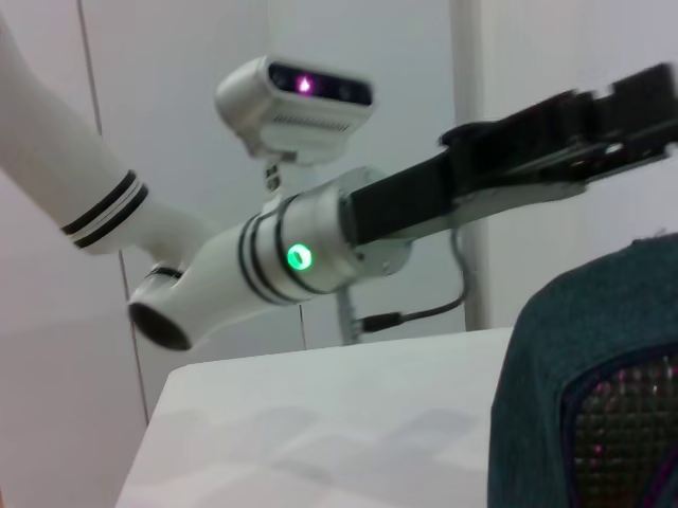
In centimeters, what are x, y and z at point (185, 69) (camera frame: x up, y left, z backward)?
(37.5, 32.0, -129.3)

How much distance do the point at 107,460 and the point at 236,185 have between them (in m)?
0.723

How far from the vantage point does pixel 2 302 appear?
1420 millimetres

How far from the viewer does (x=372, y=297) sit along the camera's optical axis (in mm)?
1310

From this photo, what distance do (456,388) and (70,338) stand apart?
109.1 centimetres

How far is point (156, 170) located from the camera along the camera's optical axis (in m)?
1.336

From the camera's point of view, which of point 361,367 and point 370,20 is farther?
point 370,20

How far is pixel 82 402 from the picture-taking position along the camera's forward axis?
1.471 metres

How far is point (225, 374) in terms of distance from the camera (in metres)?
0.715

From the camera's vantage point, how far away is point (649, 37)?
0.694 m

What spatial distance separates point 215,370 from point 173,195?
2.296ft

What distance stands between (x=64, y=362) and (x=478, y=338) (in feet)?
3.517

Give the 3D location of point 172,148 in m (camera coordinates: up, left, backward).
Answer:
(0.222, 0.357, -1.324)

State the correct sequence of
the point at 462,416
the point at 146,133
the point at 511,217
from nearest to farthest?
the point at 462,416 → the point at 511,217 → the point at 146,133

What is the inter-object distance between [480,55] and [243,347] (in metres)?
0.771

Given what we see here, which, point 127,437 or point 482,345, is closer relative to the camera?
point 482,345

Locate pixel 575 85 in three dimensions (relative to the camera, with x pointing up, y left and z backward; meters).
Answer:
(0.226, -0.304, -0.855)

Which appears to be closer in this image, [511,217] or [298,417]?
[298,417]

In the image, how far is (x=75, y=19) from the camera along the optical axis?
1274mm

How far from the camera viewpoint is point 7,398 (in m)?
1.475

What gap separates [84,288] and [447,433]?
1086mm

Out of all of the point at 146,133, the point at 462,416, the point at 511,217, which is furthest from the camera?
the point at 146,133

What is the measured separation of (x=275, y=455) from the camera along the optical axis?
529 mm
